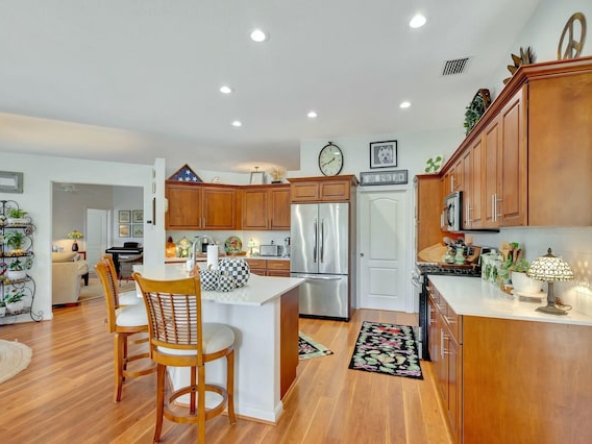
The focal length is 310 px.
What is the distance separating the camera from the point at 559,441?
1.61 metres

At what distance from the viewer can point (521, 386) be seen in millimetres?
1678

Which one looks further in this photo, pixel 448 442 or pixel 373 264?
pixel 373 264

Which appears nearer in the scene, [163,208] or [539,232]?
[539,232]

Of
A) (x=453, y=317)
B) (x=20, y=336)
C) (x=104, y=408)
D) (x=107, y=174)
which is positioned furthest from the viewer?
(x=107, y=174)

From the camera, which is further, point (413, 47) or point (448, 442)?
point (413, 47)

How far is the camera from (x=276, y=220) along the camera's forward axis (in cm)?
585

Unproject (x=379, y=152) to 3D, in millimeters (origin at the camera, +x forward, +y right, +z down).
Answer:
(5169, 1398, -1160)

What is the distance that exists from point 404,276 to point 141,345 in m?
4.00

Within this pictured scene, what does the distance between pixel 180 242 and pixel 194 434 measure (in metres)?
4.29

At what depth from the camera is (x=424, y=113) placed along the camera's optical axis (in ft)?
13.6

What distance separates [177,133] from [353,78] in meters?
3.11

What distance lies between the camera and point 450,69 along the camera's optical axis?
3.00 m

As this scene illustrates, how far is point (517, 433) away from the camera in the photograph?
1.67 m

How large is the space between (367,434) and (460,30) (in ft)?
10.0

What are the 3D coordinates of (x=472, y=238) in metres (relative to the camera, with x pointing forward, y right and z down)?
(3.99, 2.26, 0.21)

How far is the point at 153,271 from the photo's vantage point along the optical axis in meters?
3.24

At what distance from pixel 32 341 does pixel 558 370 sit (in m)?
5.08

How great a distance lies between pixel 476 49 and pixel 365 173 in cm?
267

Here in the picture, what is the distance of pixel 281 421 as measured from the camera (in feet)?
7.31

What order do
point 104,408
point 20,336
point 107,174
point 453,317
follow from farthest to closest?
point 107,174 → point 20,336 → point 104,408 → point 453,317

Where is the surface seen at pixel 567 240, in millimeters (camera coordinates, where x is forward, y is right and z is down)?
(1913, 1654, 111)

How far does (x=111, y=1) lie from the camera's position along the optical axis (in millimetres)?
2036
